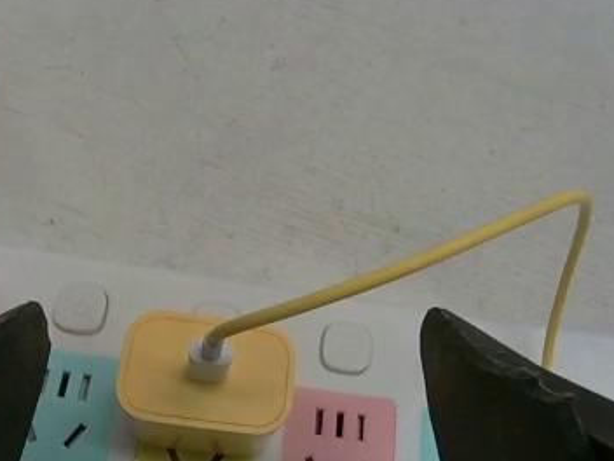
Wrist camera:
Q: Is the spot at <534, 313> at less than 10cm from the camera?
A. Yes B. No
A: B
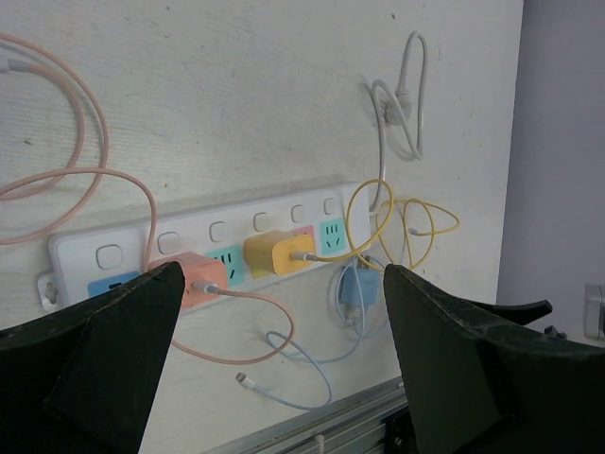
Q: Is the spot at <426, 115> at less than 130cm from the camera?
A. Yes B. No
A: A
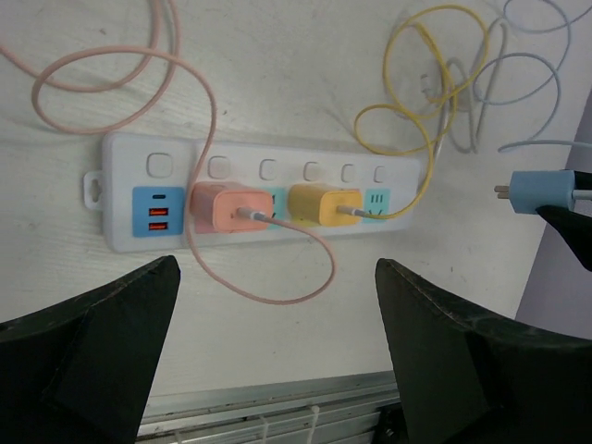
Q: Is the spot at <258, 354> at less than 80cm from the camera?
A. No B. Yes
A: B
